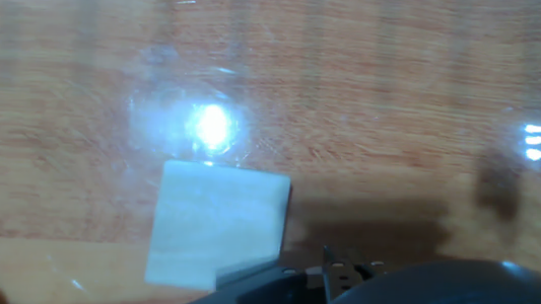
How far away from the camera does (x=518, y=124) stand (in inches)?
11.13

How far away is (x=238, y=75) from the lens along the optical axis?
276 mm

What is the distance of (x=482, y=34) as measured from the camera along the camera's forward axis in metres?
0.28

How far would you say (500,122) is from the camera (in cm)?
28.2

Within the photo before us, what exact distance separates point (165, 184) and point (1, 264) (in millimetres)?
127

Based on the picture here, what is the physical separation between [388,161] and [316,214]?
0.05 m

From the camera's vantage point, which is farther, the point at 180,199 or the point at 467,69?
the point at 467,69

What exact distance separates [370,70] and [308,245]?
0.370 feet

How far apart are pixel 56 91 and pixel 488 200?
0.873 feet

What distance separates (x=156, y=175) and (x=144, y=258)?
1.94 inches

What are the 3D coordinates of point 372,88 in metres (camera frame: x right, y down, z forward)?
(0.062, -0.039, 0.280)

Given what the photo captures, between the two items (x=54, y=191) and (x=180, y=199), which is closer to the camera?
(x=180, y=199)

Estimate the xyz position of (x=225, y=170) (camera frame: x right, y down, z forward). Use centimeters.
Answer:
(-2.1, 0.9, 22.0)

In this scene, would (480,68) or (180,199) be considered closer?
(180,199)

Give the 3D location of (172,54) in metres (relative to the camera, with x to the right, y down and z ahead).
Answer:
(-0.059, -0.059, 0.275)

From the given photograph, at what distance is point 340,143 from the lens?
277 millimetres

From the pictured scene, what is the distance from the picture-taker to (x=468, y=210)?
0.28 meters

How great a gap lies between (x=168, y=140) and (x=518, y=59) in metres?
0.22

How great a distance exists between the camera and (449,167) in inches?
11.00

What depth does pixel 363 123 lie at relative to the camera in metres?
0.28

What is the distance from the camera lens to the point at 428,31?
0.28m
